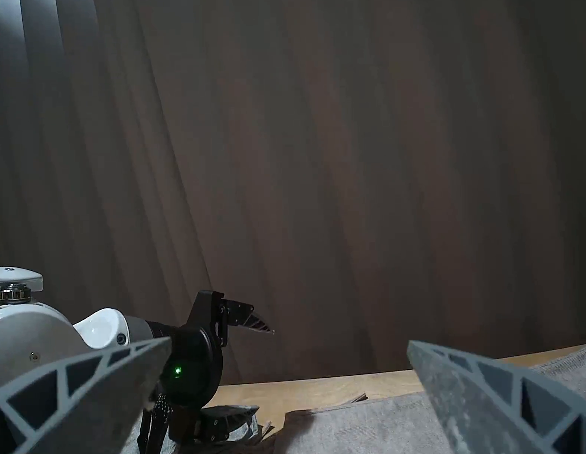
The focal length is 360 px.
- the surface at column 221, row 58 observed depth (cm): 103.9
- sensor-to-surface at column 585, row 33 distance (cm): 72.6
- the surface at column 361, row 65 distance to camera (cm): 91.4
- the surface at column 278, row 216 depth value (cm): 106.1
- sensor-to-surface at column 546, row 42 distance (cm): 76.1
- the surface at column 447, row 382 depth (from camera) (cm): 8.7
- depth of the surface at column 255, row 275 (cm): 111.5
